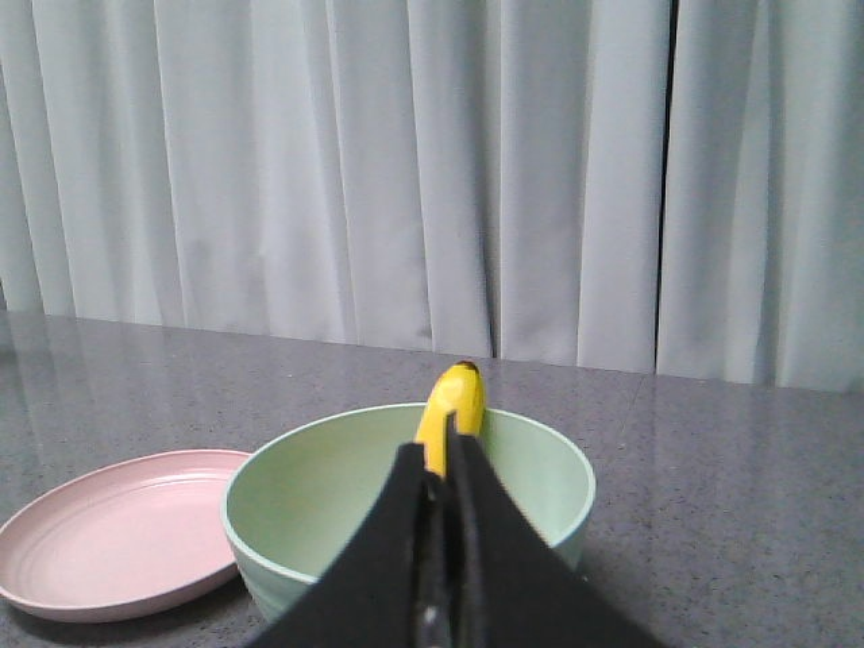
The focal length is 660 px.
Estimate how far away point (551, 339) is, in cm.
83.6
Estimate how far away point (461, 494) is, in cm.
9.2
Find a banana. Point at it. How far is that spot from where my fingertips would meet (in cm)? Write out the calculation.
Where the fingertips would meet: pixel (445, 491), depth ≈ 11.7 cm
Banana: pixel (458, 397), depth ≈ 42.2 cm
Ahead = object depth - fingertip depth = 42.2 - 11.7 = 30.5 cm
Right of the fingertips ≈ 1.6 cm
Down from the fingertips ≈ 2.5 cm
Straight-line distance = sqrt(ahead^2 + right^2 + down^2) = sqrt(30.5^2 + 1.6^2 + 2.5^2) = 30.6 cm
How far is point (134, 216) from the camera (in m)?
1.072
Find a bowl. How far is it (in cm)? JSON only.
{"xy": [339, 501], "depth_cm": 43.5}
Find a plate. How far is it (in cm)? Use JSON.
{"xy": [110, 533], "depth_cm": 49.3}
